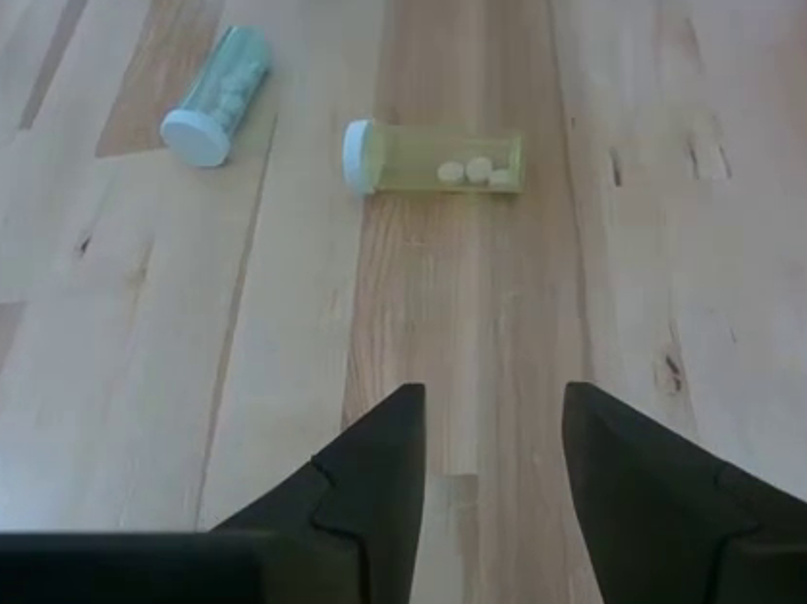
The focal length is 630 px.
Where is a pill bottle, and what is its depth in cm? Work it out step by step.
Location: (199, 124)
Edges: (193, 83), (245, 108)
Size in pixels = sqrt((245 - 193)^2 + (108 - 83)^2) = 58 px
True size: about 2.4 cm
Distance = focal length * true size / size in pixels = 630 * 2.4 / 58 = 26.1 cm
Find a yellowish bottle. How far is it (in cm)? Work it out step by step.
Location: (402, 159)
Edges: (344, 157), (522, 157)
Size in pixels = 522 - 344 = 178 px
True size: about 6.5 cm
Distance = focal length * true size / size in pixels = 630 * 6.5 / 178 = 23.0 cm
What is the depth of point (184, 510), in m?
0.195
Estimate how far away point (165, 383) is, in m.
0.219
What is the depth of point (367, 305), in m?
0.217
